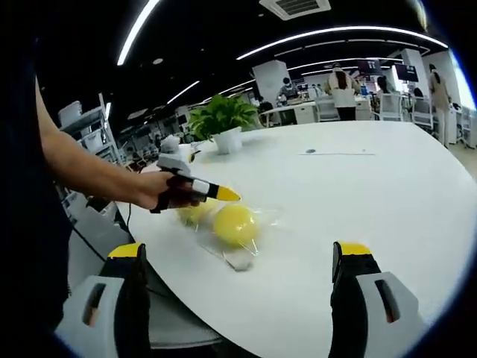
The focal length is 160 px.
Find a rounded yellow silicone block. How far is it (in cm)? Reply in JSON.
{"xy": [235, 227], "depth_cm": 26.5}
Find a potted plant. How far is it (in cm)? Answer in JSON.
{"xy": [219, 121], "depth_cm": 75.4}
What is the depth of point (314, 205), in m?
0.297
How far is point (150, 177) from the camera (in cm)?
27.0
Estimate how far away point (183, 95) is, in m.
4.988
